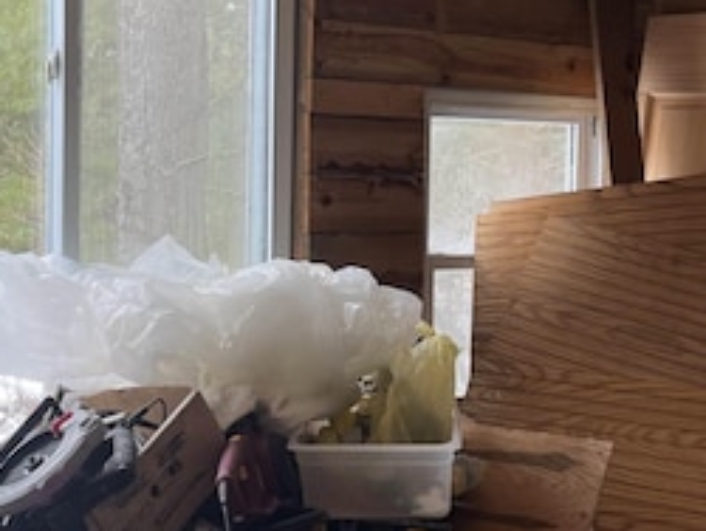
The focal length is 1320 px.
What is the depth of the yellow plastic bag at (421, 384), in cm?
232.8
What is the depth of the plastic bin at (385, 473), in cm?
226.4
